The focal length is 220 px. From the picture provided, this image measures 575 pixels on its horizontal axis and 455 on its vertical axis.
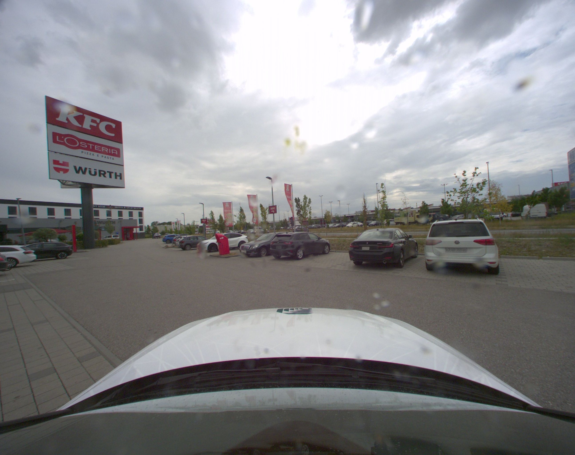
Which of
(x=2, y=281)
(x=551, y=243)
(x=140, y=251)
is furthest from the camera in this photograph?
(x=140, y=251)

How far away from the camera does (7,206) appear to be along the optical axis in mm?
66036

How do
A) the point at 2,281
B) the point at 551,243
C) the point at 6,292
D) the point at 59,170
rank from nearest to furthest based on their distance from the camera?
1. the point at 6,292
2. the point at 2,281
3. the point at 551,243
4. the point at 59,170

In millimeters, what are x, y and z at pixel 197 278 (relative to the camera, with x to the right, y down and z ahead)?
(-3280, 1806, 7527)

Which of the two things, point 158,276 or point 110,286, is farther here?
point 158,276

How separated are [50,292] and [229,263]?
6.22 metres

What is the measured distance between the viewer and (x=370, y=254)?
761 cm

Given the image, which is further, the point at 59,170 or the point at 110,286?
the point at 59,170

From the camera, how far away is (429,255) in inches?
264

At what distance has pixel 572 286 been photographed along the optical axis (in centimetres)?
473

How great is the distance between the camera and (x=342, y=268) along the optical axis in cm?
820

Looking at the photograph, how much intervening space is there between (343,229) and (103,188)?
1796 inches

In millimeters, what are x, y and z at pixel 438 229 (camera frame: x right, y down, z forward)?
(4567, 92, 6712)

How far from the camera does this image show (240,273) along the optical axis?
8057 mm

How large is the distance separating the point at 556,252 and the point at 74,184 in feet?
172

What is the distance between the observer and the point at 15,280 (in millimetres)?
8931

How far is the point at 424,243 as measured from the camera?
7.66 metres

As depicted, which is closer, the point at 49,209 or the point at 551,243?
the point at 551,243

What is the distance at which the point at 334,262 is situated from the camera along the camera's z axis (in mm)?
9857

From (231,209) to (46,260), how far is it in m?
20.9

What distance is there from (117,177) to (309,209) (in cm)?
3193

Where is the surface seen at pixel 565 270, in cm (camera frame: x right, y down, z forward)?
(774, 125, 608)

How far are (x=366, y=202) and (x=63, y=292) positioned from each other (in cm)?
2579
